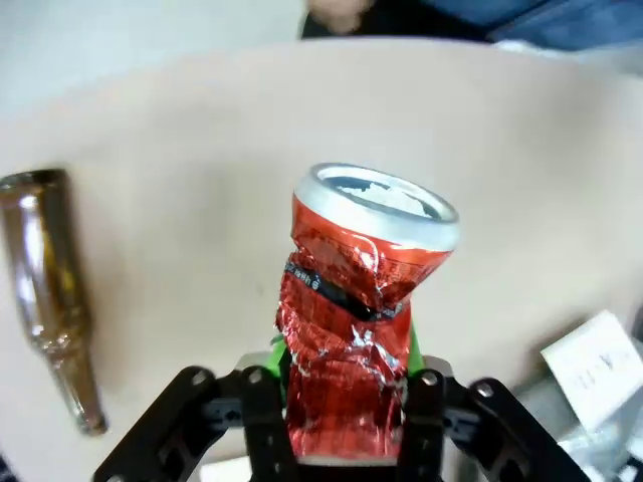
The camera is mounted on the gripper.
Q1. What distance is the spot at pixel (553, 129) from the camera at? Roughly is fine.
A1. 11 inches

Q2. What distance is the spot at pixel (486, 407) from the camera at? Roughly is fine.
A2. 4 inches

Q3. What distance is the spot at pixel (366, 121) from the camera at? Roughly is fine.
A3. 10 inches

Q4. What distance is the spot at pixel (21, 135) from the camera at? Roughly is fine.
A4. 8 inches

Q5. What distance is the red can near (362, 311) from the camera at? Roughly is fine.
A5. 4 inches

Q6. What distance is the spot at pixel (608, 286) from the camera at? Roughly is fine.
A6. 14 inches

